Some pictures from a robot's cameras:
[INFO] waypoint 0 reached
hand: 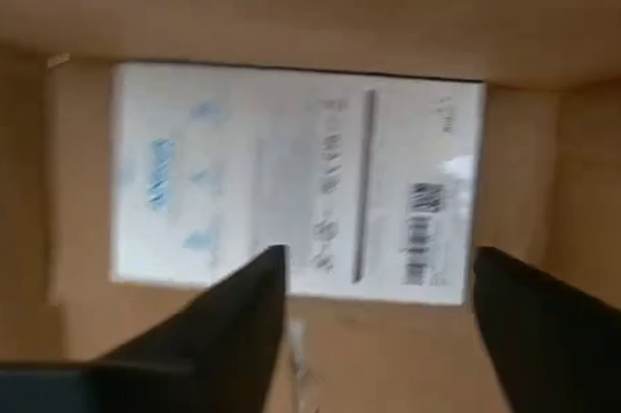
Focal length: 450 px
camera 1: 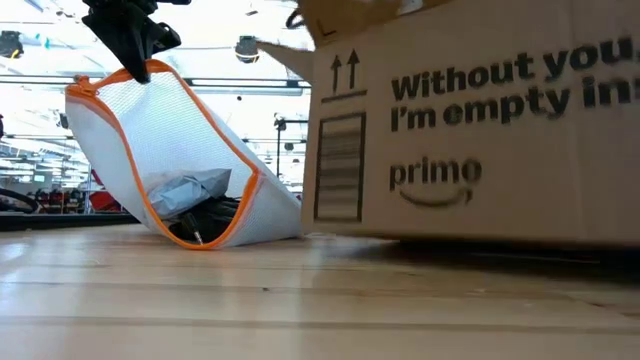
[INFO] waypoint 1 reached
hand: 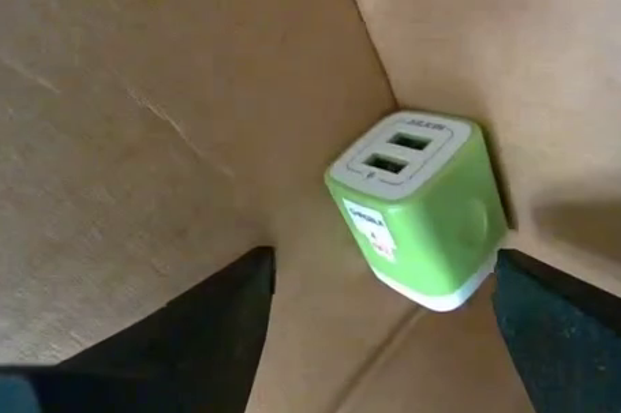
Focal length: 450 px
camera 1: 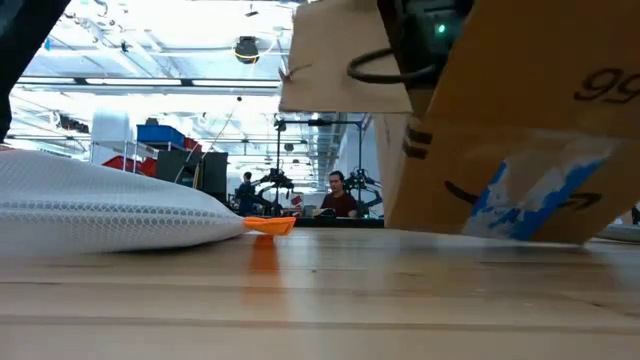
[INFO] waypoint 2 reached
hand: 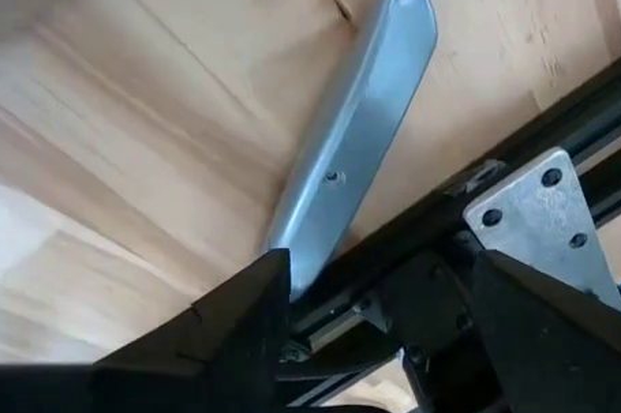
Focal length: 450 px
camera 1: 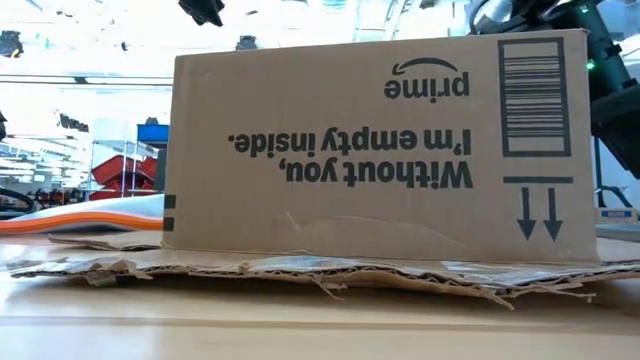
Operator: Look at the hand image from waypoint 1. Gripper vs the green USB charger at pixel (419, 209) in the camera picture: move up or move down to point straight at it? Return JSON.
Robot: {"answer": "up"}
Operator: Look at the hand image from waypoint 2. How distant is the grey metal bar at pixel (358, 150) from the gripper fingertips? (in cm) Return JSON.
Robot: {"answer_cm": 7.5}
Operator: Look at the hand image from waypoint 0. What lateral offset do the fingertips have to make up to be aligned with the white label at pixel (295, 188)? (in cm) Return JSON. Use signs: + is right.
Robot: {"right_cm": -2.9}
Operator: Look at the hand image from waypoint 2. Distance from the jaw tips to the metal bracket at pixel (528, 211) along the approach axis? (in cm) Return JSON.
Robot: {"answer_cm": 8.9}
